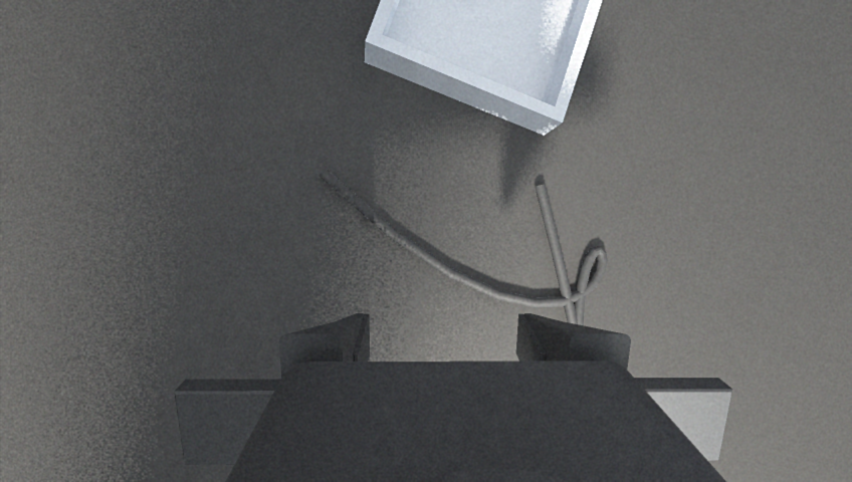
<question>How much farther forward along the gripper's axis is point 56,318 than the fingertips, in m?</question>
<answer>0.026 m</answer>
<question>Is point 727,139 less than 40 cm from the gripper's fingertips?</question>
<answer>Yes</answer>
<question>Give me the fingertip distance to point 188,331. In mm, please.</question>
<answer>109 mm</answer>
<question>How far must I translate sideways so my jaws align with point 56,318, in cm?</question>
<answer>15.2 cm to the left</answer>
